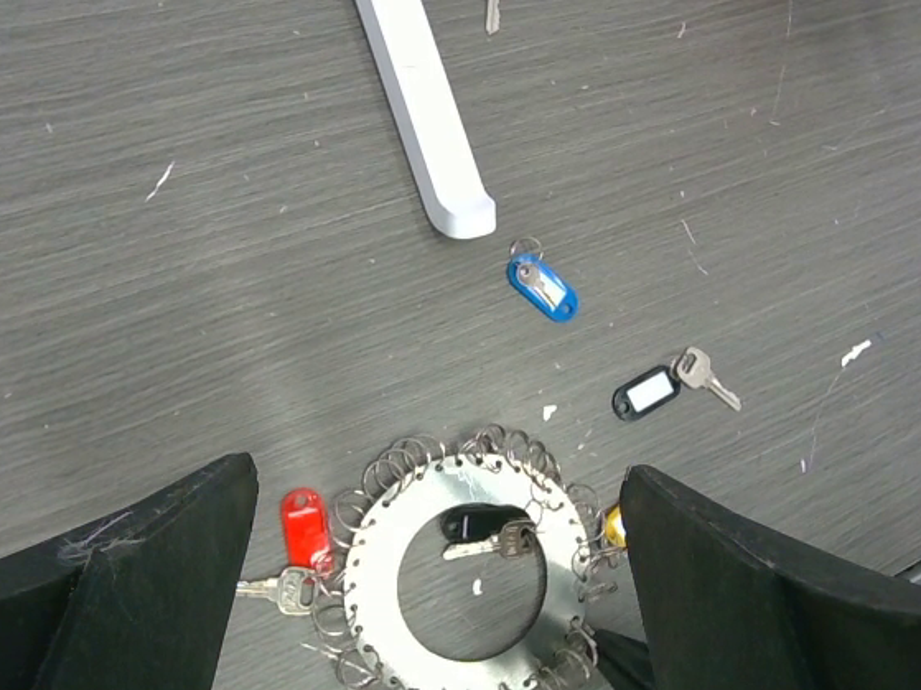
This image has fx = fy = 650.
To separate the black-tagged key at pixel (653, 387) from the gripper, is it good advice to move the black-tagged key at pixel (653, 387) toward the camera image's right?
Yes
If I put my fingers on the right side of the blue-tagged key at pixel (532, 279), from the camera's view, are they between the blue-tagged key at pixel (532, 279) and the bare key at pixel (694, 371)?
Yes
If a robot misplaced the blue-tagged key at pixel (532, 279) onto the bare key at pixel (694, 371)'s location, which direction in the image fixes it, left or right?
Left
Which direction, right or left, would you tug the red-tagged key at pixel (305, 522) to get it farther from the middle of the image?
Left
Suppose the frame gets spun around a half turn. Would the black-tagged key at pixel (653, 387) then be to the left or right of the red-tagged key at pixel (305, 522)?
Left
